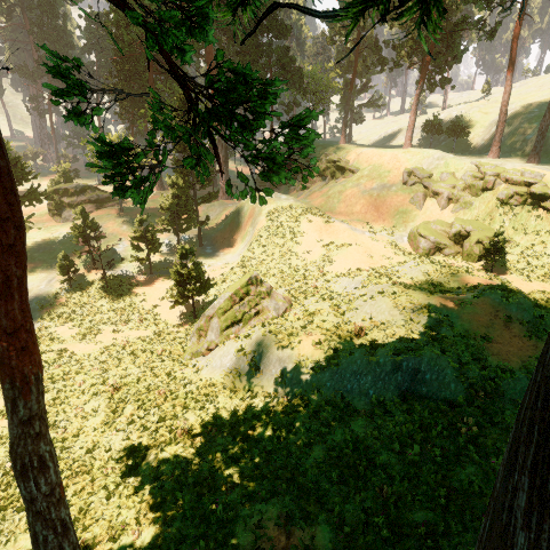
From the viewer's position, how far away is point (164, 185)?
62801mm

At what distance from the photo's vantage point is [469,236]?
105 feet

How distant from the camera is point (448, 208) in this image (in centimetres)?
3602

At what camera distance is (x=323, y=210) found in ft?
136

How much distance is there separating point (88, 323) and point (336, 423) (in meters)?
23.1

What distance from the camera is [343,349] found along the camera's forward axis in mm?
16581

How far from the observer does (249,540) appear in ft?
33.8

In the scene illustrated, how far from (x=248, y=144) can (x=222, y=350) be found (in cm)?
1591

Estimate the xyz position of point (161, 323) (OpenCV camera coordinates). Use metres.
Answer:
(-8.68, 3.65, 29.16)

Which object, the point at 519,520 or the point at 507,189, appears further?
the point at 507,189

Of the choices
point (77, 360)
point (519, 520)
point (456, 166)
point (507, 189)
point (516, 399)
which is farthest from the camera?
point (456, 166)

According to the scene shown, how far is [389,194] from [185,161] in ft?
123

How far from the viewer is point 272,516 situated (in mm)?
10896

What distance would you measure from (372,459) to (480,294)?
9968 millimetres

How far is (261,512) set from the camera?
36.1ft

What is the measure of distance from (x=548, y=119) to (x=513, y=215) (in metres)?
14.2

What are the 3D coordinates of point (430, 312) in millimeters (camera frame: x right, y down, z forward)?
(7361, 1749, 16933)

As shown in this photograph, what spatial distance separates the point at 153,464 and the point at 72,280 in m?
27.3

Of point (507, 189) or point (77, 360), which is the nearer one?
point (77, 360)

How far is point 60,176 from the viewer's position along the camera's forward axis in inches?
2111

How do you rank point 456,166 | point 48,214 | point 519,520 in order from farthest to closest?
point 48,214
point 456,166
point 519,520

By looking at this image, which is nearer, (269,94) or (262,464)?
(269,94)

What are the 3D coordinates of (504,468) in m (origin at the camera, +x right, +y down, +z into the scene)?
(3.54, 2.95, 5.57)
